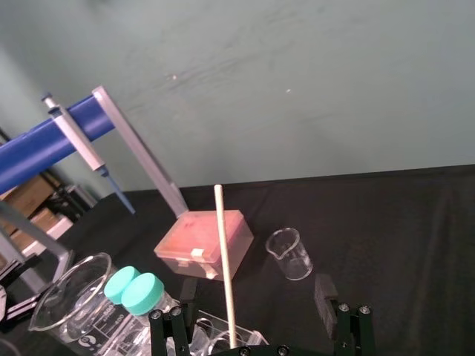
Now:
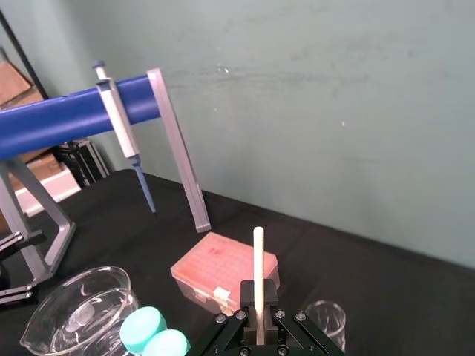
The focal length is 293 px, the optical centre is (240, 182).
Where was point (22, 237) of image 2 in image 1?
[19, 263]
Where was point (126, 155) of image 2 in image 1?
[93, 168]
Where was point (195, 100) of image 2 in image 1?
[156, 113]
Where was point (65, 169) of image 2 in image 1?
[62, 218]
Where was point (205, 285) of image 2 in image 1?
[184, 251]
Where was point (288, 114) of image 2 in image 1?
[239, 99]
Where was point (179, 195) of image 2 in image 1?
[158, 198]
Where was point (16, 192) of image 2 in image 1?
[21, 252]
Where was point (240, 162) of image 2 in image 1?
[214, 158]
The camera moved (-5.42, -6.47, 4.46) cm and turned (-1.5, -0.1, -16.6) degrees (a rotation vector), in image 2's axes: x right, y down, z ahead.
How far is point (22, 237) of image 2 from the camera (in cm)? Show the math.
Same point in image 1: (19, 263)
Lens distortion: small
With the camera's turn undone = (19, 263) rotated by (1.5, 0.1, 16.6) degrees = (8, 189)
Shift in y = 189 - 237 = -48 px
Pixels from centre = 189 - 182 = 7 px
Depth = (focal length * move down - pixels from centre * move ahead) / shift = (293 * (-6.47) - 7 * 4.46) / (-48) = (-1895.71 - 31.22) / (-48) = -1926.93 / (-48) = 40.1 cm
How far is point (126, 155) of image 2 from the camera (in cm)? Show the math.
Same point in image 1: (93, 168)
Lens distortion: small
With the camera's turn undone = (93, 168) rotated by (1.5, 0.1, 16.6) degrees = (104, 119)
Shift in y = 119 - 155 = -36 px
Pixels from centre = 119 - 182 = -63 px
Depth = (focal length * move down - pixels from centre * move ahead) / shift = (293 * (-6.47) - (-63) * 4.46) / (-36) = (-1895.71 - (-280.98)) / (-36) = -1614.73 / (-36) = 44.9 cm
